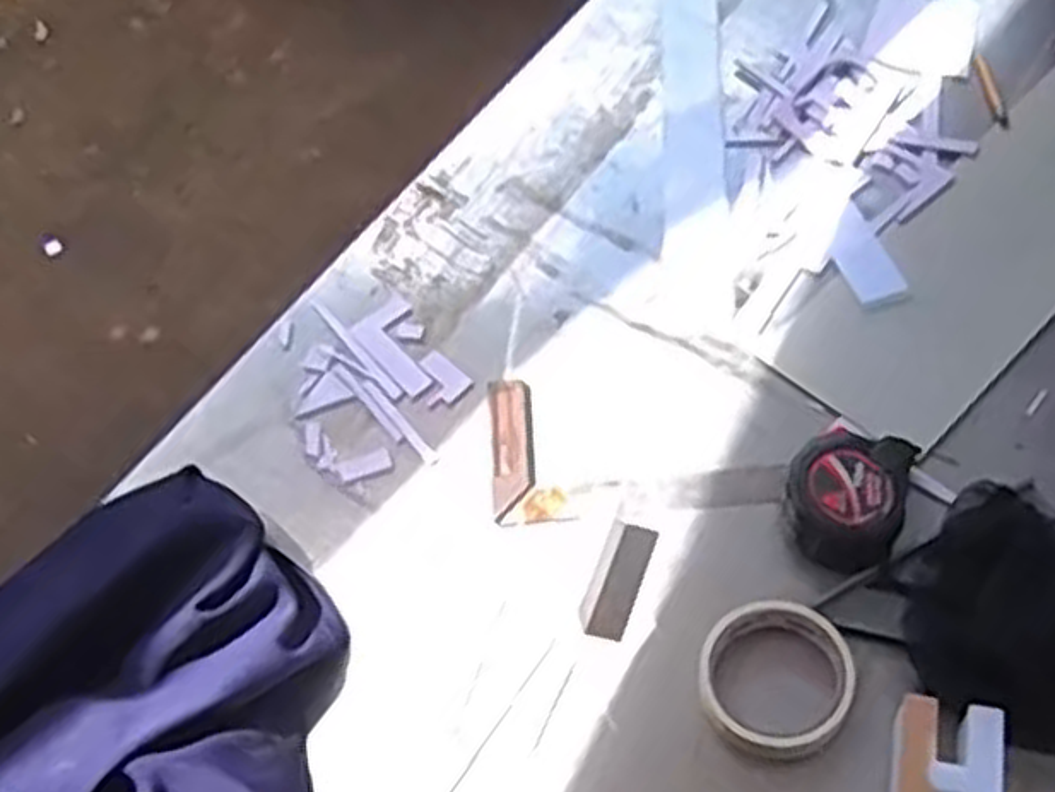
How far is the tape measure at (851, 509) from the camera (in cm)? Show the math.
Opposite edges: (844, 427), (844, 574)
Physical size ≈ 9.4 cm
Apparent size = 574 − 427 = 147 px
Focal length ≈ 1180 px
Distance from the camera = focal length × physical size ÷ apparent size = 1180 × 9.4 ÷ 147 = 75.5 cm
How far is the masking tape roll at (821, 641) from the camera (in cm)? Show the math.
Opposite edges: (776, 599), (776, 761)
Physical size ≈ 9.6 cm
Apparent size = 761 − 599 = 162 px
Distance from the camera = focal length × physical size ÷ apparent size = 1180 × 9.6 ÷ 162 = 69.9 cm
